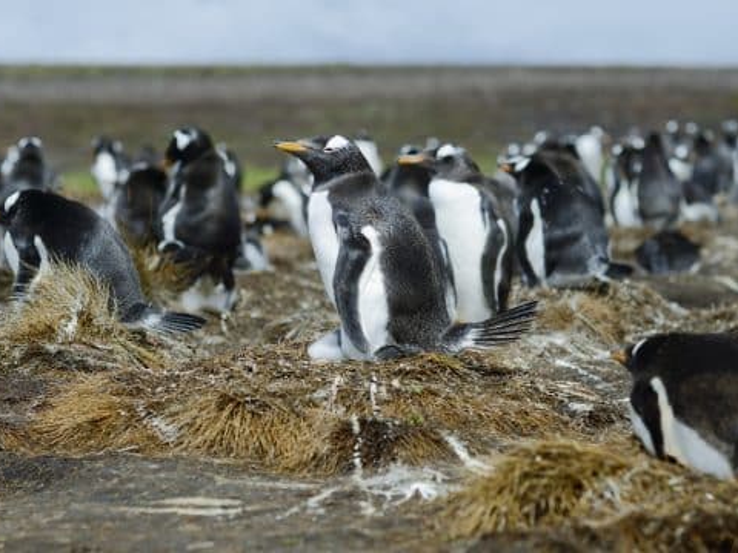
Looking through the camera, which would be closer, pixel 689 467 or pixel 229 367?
pixel 689 467

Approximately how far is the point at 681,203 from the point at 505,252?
10.5m

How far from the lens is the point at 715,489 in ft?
15.4

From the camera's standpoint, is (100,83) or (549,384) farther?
(100,83)

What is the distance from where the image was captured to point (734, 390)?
16.1 ft

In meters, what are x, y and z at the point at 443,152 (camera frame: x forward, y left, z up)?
(9.79, -0.50, 0.84)

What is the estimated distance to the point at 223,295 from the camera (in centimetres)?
1051

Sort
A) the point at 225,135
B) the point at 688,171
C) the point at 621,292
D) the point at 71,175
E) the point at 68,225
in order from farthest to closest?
the point at 225,135
the point at 71,175
the point at 688,171
the point at 621,292
the point at 68,225

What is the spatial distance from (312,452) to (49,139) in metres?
34.1

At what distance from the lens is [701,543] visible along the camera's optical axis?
177 inches

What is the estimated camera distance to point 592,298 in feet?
32.9

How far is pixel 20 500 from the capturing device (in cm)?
570

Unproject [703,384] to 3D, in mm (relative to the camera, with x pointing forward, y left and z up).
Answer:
(4978, -1154, -374)

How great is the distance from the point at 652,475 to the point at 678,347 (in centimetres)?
57

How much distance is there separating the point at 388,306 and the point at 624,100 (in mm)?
41426

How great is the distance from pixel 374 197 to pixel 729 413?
2633 millimetres

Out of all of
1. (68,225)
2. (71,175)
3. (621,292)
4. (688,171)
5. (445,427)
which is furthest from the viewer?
(71,175)

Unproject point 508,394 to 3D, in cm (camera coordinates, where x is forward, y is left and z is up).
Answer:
(654, -63, -53)

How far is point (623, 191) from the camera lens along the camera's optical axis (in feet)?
63.0

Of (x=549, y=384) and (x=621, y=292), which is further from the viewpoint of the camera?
(x=621, y=292)

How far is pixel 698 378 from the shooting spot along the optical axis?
5001 mm

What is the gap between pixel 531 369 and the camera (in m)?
7.90

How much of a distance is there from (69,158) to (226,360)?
28.8 m
